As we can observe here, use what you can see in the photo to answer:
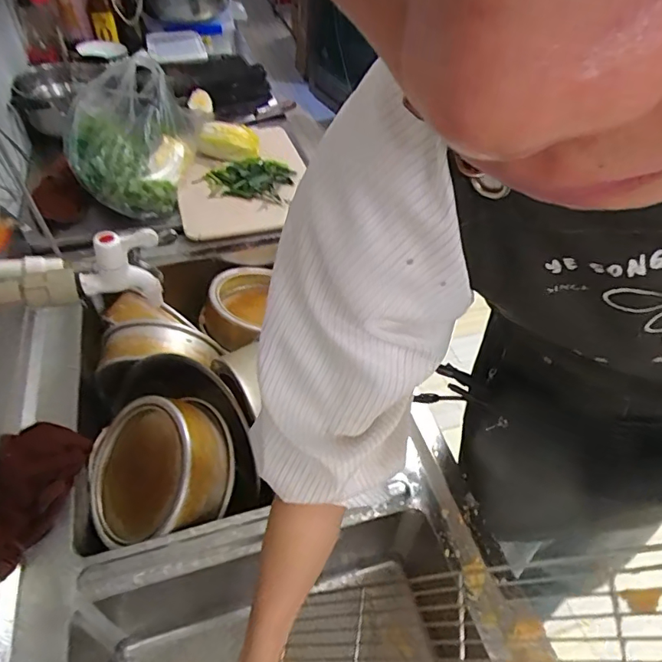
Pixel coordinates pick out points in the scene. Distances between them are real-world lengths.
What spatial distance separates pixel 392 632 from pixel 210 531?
29.3 cm

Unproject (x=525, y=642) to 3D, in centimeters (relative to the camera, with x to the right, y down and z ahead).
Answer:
(20.4, 32.6, 51.5)

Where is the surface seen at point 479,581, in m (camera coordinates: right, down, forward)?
(0.166, 0.281, 0.552)

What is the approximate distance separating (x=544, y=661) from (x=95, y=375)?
0.698m

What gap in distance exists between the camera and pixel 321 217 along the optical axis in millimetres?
296

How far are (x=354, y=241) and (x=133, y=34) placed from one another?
1305 millimetres

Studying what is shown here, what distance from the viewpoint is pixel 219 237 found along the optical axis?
3.050 ft

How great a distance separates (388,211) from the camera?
10.56 inches

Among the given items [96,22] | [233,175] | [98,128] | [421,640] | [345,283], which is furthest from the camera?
[96,22]

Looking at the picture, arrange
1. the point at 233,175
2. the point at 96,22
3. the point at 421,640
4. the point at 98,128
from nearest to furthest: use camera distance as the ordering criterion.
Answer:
the point at 421,640
the point at 98,128
the point at 233,175
the point at 96,22

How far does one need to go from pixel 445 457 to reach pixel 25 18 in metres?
1.349

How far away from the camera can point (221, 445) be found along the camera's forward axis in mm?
629

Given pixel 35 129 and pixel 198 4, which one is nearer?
pixel 35 129

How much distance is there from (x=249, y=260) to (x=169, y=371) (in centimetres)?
30.5

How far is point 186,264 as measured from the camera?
2.870 ft

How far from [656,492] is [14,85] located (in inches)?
51.34

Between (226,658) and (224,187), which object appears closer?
(226,658)

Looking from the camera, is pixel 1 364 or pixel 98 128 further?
pixel 98 128

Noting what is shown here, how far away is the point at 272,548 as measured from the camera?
47.8 centimetres

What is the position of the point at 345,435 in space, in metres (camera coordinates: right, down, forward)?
(0.012, 0.087, 0.408)

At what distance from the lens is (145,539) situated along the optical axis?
58.4 cm

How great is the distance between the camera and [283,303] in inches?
14.41

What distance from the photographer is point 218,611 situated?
66.4 centimetres
